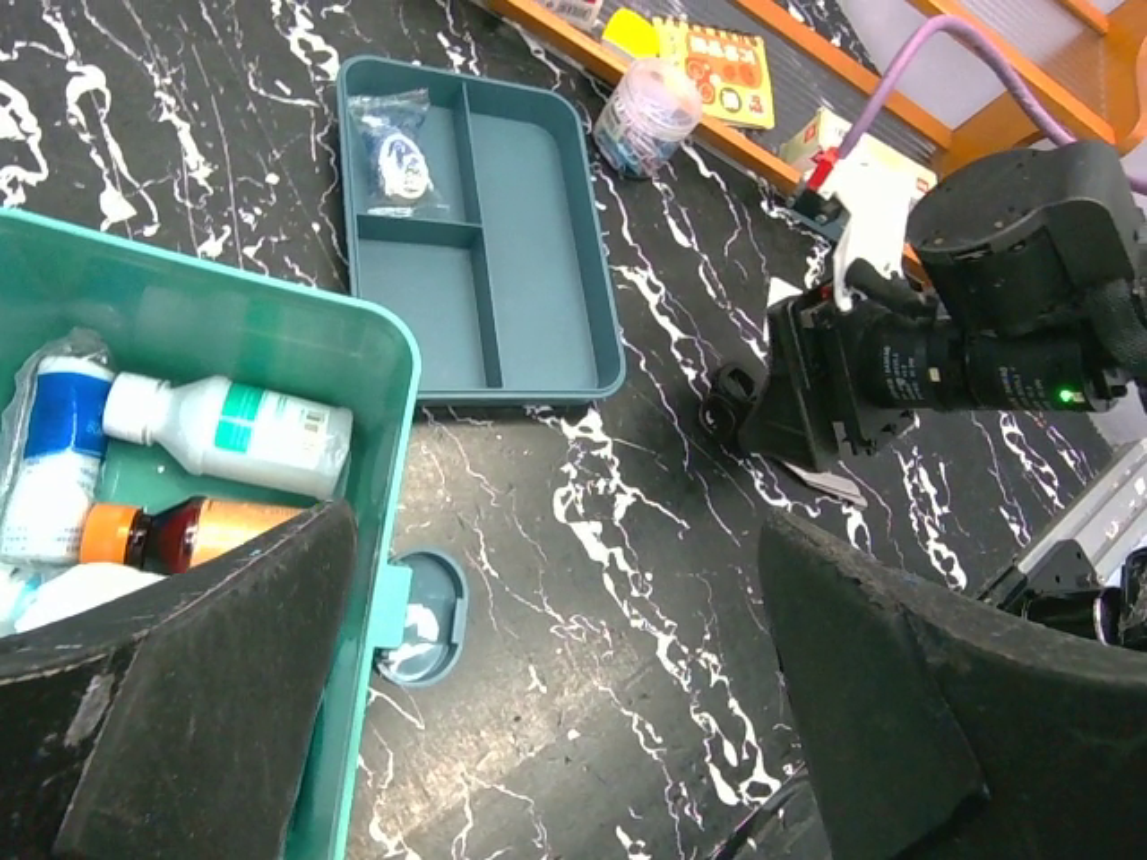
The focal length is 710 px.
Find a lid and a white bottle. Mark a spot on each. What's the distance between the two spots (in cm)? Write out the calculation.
Lid: at (427, 653), depth ~ 25.2 cm
White bottle: at (233, 430), depth ~ 30.2 cm
Difference across the image ~ 12.3 cm
Depth difference = 30.2 - 25.2 = 5.0 cm
Total distance = sqrt(difference across the image**2 + depth difference**2) = sqrt(12.3**2 + 5.0**2) = 13.3 cm
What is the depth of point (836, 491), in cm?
49.1
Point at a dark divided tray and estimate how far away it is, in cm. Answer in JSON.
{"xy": [499, 285], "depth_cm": 43.0}
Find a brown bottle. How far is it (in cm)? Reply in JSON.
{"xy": [169, 541], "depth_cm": 28.2}
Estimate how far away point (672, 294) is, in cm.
48.6
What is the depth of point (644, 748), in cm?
38.1
